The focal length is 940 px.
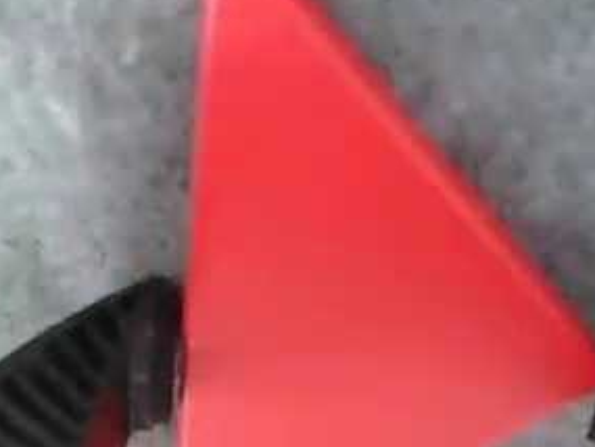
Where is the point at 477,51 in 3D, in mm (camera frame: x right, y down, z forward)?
(19, -18, 100)

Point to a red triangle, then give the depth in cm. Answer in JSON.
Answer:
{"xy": [349, 276], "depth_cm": 10.7}

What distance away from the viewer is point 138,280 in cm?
11.2

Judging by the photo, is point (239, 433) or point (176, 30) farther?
point (239, 433)

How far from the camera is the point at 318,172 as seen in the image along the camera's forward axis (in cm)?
10.0

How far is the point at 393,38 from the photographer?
9.9 centimetres

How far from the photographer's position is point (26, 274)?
4.44 inches

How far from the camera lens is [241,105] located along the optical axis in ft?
0.317

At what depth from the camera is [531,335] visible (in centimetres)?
11.3

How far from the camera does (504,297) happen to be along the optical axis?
11.1 cm

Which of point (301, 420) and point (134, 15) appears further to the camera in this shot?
point (301, 420)

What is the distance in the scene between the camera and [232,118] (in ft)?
0.320

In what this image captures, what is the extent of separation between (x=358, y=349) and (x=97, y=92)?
0.042 meters

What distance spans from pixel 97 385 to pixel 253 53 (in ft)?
0.133

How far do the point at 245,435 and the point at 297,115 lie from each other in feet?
0.143

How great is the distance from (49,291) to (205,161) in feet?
0.093

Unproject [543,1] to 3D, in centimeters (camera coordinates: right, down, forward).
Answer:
(2.5, -2.3, 9.7)
